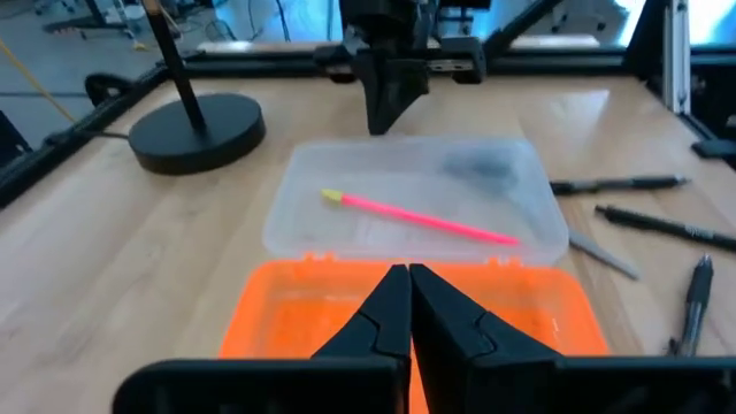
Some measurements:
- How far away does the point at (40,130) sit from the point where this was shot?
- 93.6 inches
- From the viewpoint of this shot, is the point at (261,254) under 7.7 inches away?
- no
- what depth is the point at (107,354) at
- 9.9 inches
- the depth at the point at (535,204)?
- 13.3 inches
